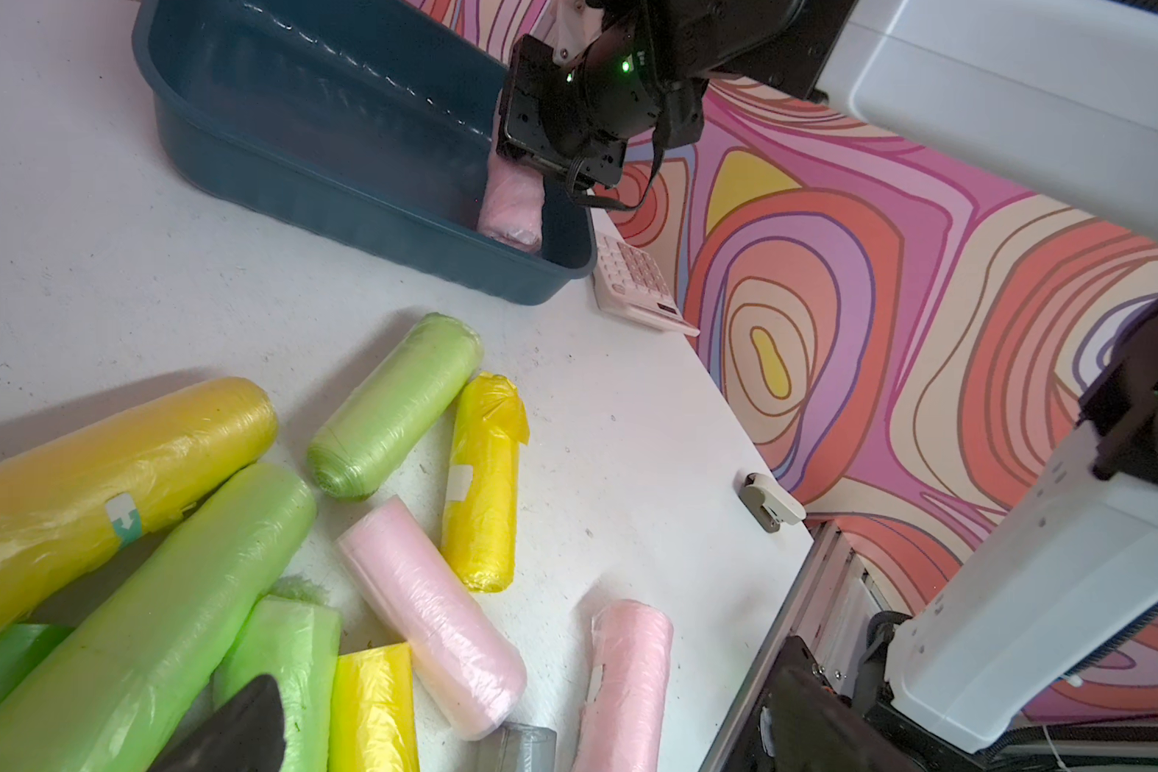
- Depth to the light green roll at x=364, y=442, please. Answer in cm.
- 28.9 cm
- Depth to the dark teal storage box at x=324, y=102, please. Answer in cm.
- 44.4 cm
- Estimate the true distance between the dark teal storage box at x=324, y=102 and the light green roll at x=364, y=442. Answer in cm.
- 33.1 cm
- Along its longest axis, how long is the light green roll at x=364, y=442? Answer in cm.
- 14.8 cm
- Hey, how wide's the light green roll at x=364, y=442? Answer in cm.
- 4.9 cm
